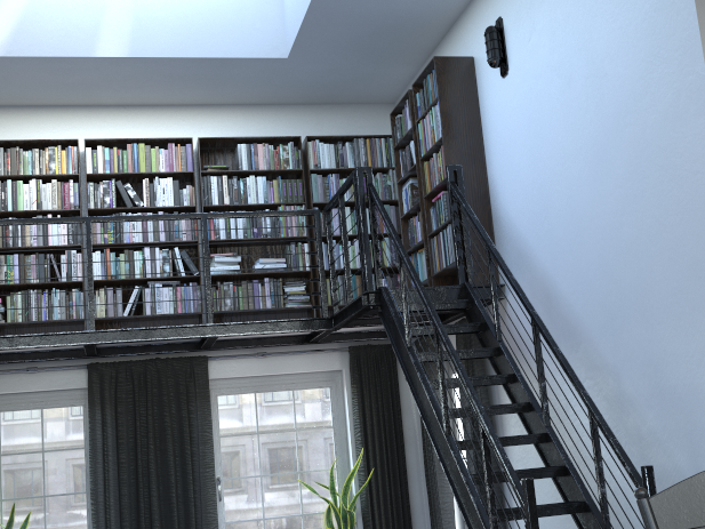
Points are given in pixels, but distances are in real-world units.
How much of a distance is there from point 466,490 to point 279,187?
393 cm

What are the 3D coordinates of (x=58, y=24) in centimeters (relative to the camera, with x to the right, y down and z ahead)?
(-215, -176, 742)

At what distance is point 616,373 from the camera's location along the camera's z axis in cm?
524

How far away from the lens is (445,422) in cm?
529

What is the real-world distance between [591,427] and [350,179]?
2.63 metres

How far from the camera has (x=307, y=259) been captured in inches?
327

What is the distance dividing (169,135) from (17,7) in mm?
1656

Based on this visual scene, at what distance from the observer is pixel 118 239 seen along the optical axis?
26.2 ft

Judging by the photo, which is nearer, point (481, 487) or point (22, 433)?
point (481, 487)

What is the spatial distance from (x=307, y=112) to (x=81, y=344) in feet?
9.74

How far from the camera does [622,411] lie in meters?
5.20

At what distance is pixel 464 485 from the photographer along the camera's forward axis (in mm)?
5066

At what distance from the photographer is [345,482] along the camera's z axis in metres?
8.04

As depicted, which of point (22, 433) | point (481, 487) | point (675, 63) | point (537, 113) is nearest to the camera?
point (675, 63)

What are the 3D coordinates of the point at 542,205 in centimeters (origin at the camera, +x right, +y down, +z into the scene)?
(113, -36, 604)

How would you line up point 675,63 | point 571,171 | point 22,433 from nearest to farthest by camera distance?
1. point 675,63
2. point 571,171
3. point 22,433

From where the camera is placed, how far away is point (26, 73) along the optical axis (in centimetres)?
763

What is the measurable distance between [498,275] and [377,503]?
2.47 meters

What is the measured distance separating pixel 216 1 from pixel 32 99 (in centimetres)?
174

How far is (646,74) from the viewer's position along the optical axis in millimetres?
4821

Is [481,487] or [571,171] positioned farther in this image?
[481,487]

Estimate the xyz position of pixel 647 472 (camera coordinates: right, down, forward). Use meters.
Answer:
(1.28, 0.90, 4.40)

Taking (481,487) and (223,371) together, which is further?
(223,371)
